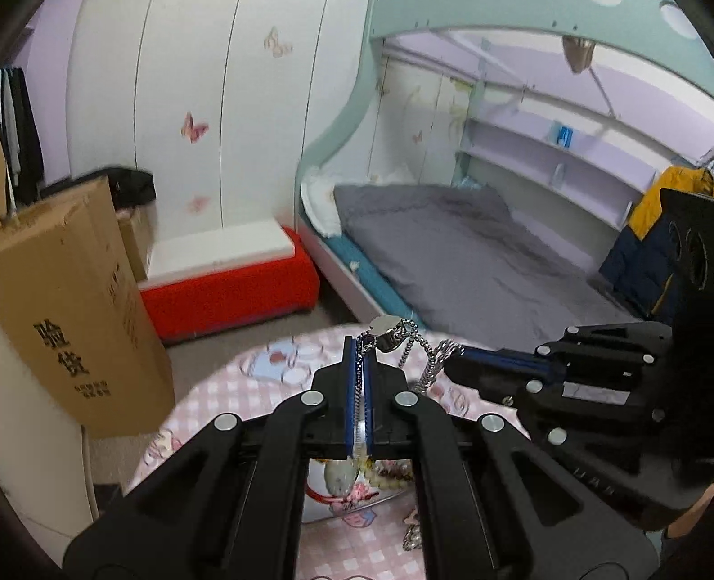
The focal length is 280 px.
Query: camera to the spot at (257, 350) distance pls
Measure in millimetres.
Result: 325
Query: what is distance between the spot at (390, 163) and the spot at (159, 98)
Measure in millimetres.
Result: 1248
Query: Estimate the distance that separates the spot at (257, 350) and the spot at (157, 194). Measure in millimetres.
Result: 1071
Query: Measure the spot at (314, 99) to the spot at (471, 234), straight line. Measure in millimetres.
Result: 941
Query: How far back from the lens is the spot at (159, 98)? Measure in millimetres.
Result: 691
